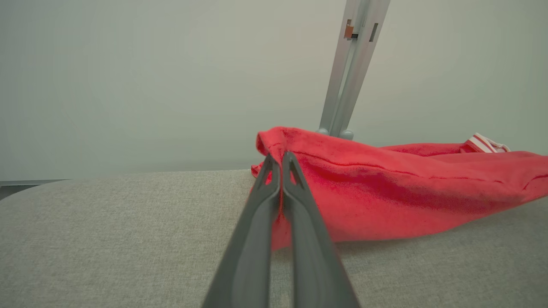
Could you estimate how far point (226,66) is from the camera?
17.1 in
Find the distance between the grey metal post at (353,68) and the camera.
17.8 in
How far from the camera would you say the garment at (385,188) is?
5.8 in
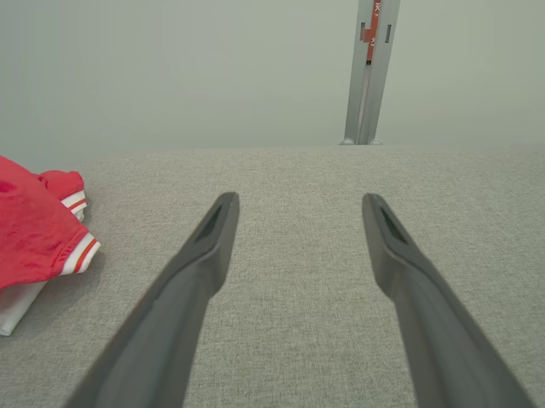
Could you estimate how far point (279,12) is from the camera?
22.9 in
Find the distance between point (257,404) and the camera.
6.9 in
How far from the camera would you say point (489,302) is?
8.4 in
